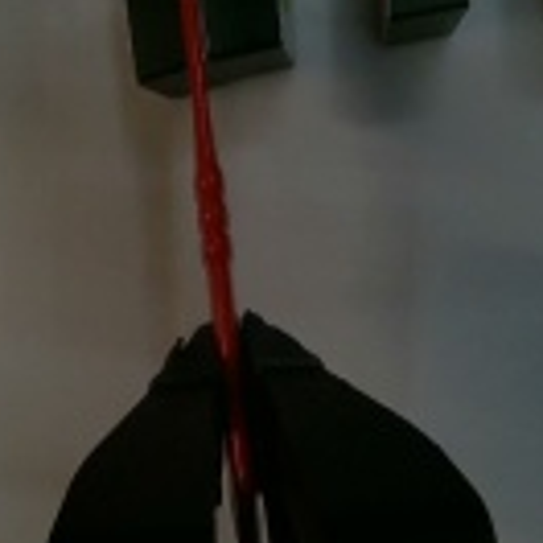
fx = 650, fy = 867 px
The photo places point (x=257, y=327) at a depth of one hundred thirty millimetres.
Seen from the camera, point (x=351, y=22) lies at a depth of two hundred six millimetres.
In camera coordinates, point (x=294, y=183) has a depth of two hundred twelve millimetres.
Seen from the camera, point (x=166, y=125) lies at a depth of two hundred sixteen millimetres.
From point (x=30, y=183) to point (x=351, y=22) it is one hundred eighteen millimetres.
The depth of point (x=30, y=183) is two hundred twenty-five millimetres.
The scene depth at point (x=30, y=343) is two hundred twenty-nine millimetres.
